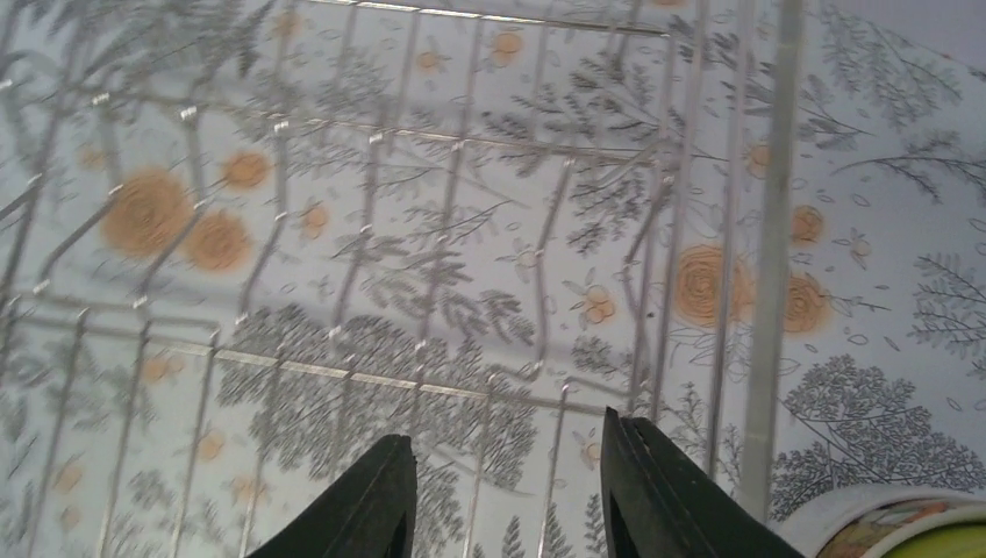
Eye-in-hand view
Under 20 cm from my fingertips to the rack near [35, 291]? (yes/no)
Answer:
no
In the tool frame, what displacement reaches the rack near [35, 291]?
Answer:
left by 23.7 cm, down by 3.8 cm, forward by 14.4 cm
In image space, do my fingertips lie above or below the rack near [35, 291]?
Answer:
below
